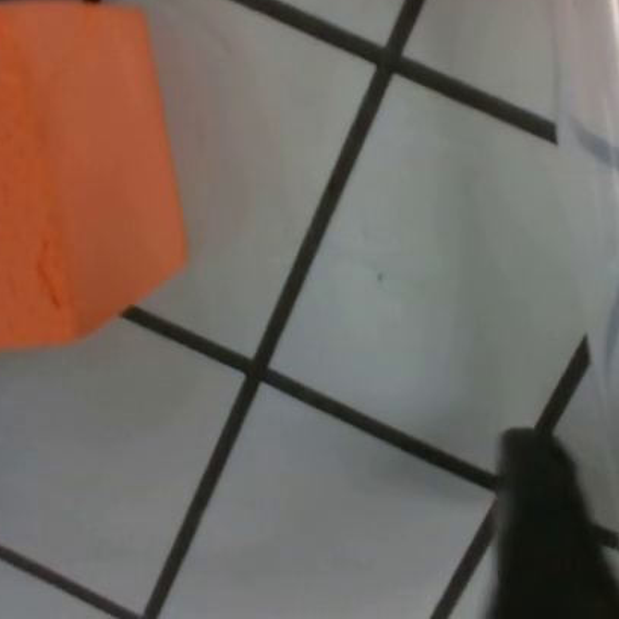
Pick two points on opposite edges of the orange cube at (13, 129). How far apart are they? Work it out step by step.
Physical span ≈ 3.7 cm
Edge pixels: (3, 1), (31, 345)
Apparent span = √((31 - 3)² + (345 - 1)²) = 345 px
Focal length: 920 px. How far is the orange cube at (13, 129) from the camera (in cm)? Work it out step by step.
Depth = focal length × physical span / apparent span = 920 × 3.7 / 345 = 9.9 cm
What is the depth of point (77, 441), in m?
0.156
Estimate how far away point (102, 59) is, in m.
0.117
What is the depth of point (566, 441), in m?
0.139
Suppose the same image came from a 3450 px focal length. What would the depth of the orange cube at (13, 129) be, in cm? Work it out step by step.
Depth = focal length × physical span / apparent span = 3450 × 3.7 / 345 = 37.0 cm
